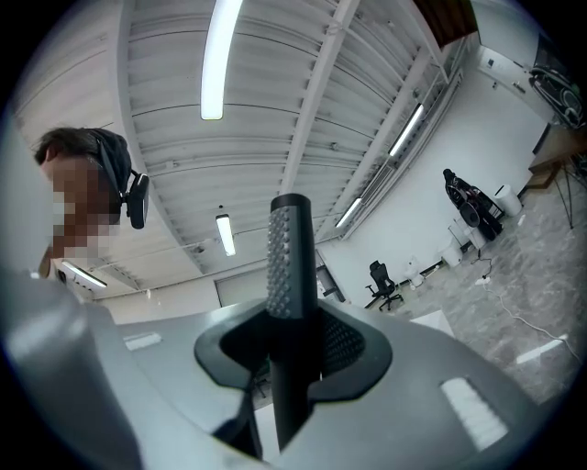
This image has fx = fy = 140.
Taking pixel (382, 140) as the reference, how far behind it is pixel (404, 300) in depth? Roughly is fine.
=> 0.4 m
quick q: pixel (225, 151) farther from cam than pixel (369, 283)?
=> no
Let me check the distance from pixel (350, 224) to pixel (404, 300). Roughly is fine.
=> 3.0 m
